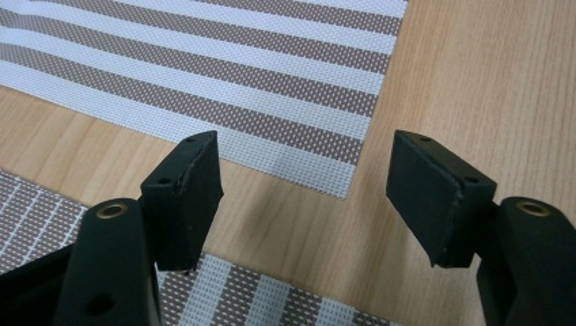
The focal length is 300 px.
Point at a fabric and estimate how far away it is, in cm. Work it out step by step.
Position in the image: (261, 71)
Endpoints: (44, 98), (375, 98)
Apparent size = 375 - 44 = 331 px
Physical size ~ 16.5 cm
Depth = focal length * physical size / apparent size = 300 * 16.5 / 331 = 15.0 cm
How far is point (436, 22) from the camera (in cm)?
13.8
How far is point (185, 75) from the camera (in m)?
0.14
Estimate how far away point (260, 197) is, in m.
0.12
